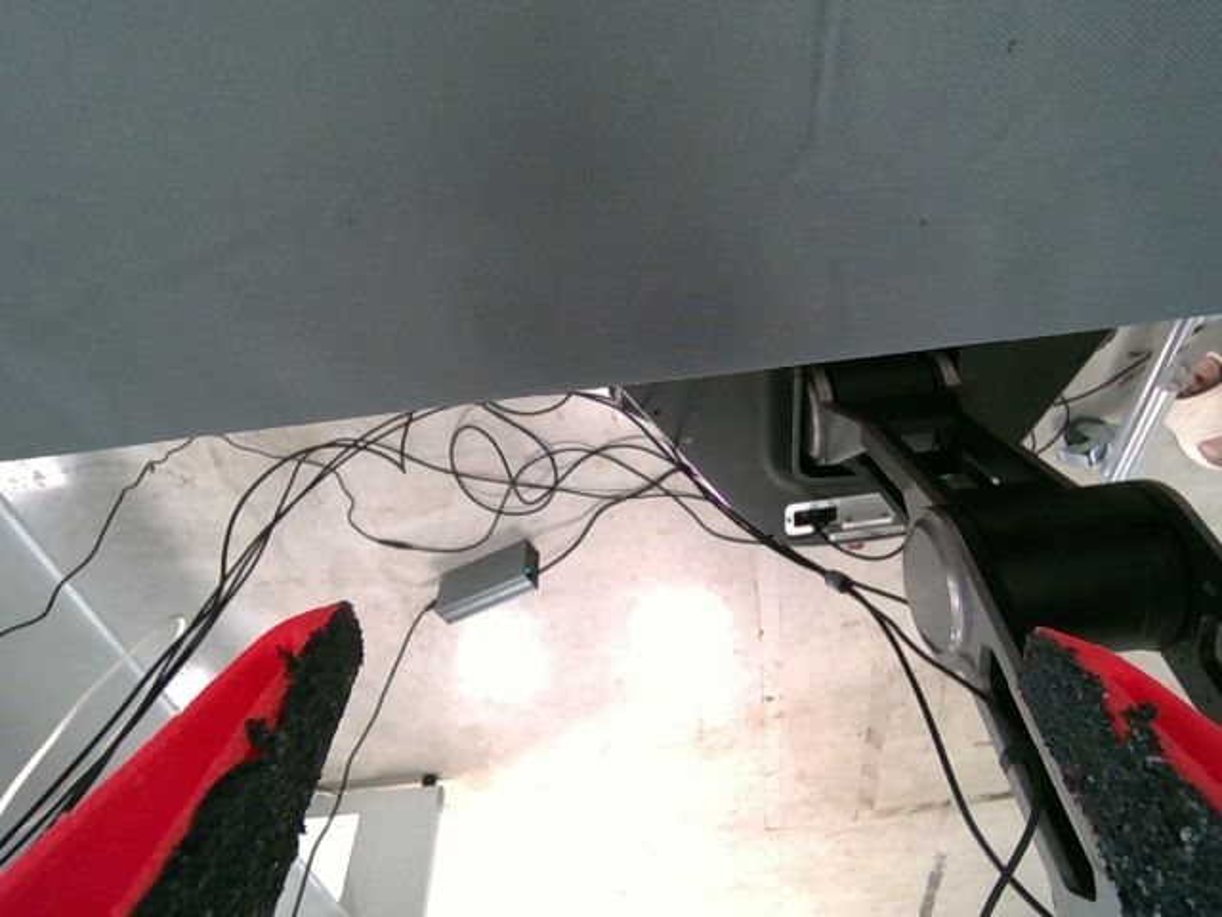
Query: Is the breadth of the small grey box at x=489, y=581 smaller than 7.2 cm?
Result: no
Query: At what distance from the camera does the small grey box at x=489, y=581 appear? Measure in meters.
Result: 1.411 m
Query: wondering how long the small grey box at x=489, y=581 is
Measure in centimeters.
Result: 21.4 cm
